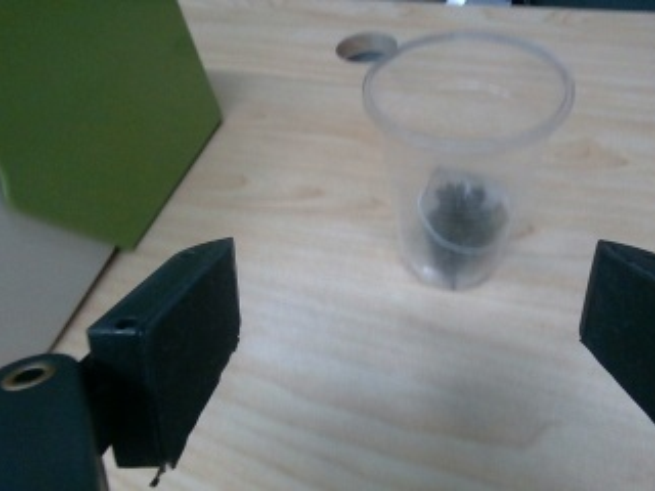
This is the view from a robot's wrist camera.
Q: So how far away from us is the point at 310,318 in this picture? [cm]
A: 20.8cm
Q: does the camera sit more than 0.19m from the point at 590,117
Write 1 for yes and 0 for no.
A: 1
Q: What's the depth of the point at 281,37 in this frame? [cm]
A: 38.6cm
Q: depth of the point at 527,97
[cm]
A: 16.2cm
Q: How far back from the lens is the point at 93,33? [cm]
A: 20.7cm
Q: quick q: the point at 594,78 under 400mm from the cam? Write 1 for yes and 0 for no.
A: 1
